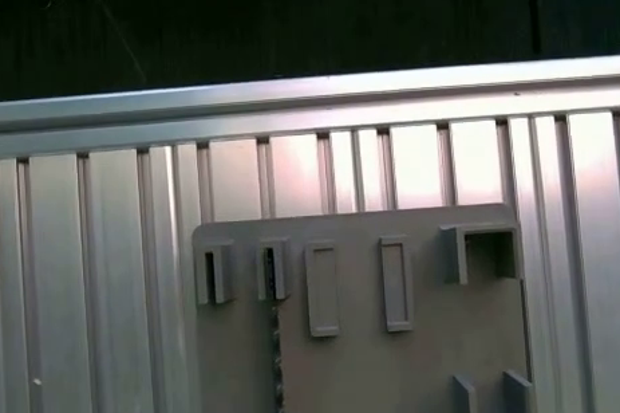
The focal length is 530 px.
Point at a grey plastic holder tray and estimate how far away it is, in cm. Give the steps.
Position in the image: (402, 329)
Endpoints: (199, 368), (525, 348)
Apparent size = √((525 − 199)² + (368 − 348)²) = 327 px
Physical size ≈ 20.8 cm
Depth = focal length × physical size ÷ apparent size = 530 × 20.8 ÷ 327 = 33.7 cm
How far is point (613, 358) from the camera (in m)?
0.34
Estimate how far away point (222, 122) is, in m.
0.35
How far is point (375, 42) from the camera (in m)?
1.19
